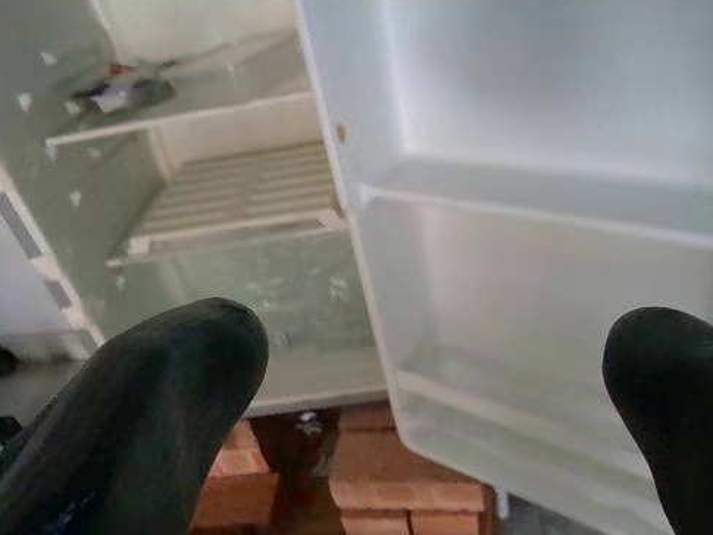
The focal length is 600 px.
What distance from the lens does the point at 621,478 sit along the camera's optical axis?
510mm

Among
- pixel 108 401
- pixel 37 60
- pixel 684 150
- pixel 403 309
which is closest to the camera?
pixel 108 401

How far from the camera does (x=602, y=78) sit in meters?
0.40

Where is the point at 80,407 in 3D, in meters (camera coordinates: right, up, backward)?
(-0.030, -0.015, -0.065)

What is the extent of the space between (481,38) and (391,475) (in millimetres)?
550

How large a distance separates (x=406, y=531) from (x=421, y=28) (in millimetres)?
637

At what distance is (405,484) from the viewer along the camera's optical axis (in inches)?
29.97

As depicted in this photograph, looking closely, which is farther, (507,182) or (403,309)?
(403,309)

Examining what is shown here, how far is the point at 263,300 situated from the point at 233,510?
1.081 ft

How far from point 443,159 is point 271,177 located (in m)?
0.42

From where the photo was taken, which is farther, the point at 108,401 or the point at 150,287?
the point at 150,287

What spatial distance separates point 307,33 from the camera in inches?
17.75

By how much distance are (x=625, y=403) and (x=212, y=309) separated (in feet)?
0.22

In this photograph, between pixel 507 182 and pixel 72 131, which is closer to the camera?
pixel 507 182

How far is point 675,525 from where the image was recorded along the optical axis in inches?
3.14

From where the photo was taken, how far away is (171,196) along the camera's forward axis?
0.90m

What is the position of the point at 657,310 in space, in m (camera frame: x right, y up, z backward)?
(0.050, -0.007, -0.097)

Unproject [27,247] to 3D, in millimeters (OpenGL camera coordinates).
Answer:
(-380, 22, -717)

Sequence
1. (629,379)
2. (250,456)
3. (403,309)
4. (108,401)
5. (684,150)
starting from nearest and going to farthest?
(108,401), (629,379), (684,150), (403,309), (250,456)

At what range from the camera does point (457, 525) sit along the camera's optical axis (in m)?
0.78

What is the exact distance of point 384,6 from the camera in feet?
1.55

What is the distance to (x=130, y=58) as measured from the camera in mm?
919
